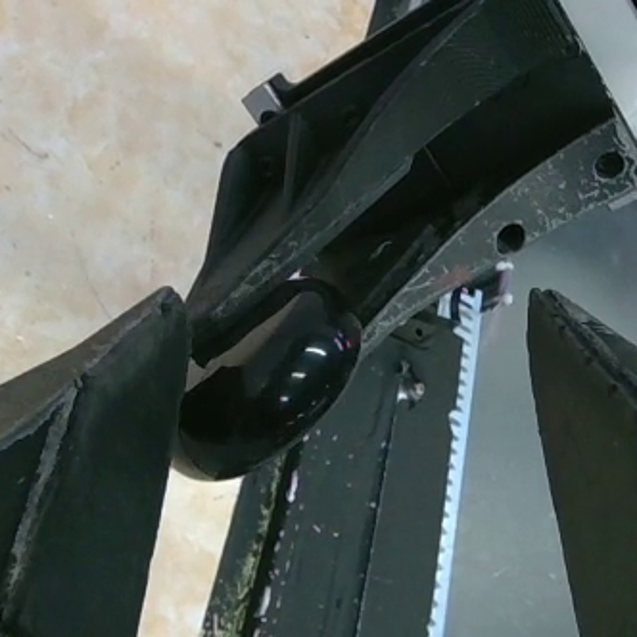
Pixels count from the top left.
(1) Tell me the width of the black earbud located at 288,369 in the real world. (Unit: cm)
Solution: Something like 2.3 centimetres.
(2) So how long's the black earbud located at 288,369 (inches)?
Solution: Somewhere around 1.9 inches.
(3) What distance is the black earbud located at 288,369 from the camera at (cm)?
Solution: Estimated at 14.6 centimetres.
